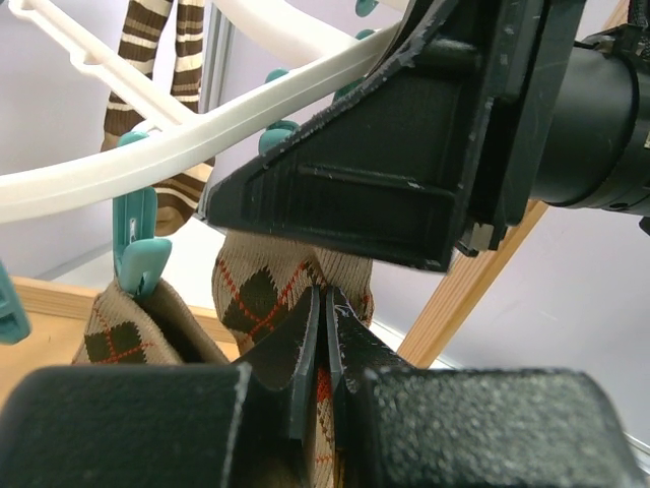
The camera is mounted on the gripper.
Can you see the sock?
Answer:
yes
